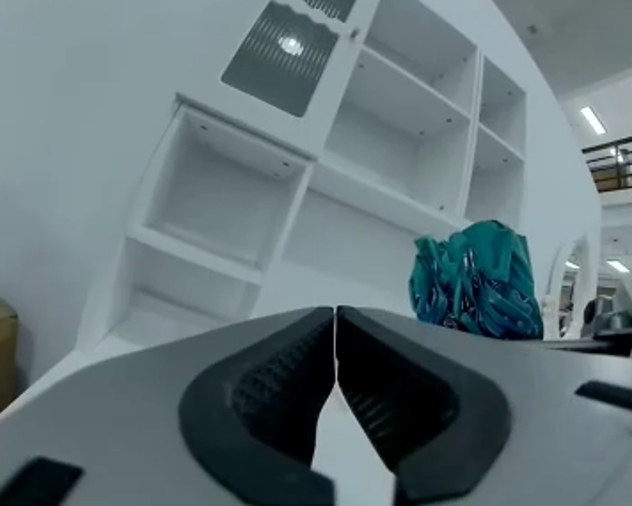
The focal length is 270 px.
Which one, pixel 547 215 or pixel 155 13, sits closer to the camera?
pixel 155 13

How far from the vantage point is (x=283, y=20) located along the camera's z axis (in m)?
0.47

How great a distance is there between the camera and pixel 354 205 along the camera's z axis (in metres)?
0.82

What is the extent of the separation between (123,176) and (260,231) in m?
0.41

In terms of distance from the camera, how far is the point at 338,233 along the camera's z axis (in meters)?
0.84

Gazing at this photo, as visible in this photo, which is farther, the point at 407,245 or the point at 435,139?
the point at 407,245

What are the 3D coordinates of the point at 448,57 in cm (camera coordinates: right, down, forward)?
(50.6, -71.9, 75.7)

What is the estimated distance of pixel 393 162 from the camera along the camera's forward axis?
0.88m

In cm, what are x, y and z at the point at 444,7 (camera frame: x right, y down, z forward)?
(65.3, -120.4, 88.4)

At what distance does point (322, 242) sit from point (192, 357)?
0.76m

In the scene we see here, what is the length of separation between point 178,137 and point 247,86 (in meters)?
0.21

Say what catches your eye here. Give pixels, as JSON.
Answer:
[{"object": "umbrella", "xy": [478, 279]}]

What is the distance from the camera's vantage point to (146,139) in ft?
2.11

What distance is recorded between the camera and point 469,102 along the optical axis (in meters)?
0.67

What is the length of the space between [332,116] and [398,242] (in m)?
0.54

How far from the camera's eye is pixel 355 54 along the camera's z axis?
0.52 meters

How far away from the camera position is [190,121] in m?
0.49

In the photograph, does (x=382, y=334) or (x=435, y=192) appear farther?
(x=435, y=192)
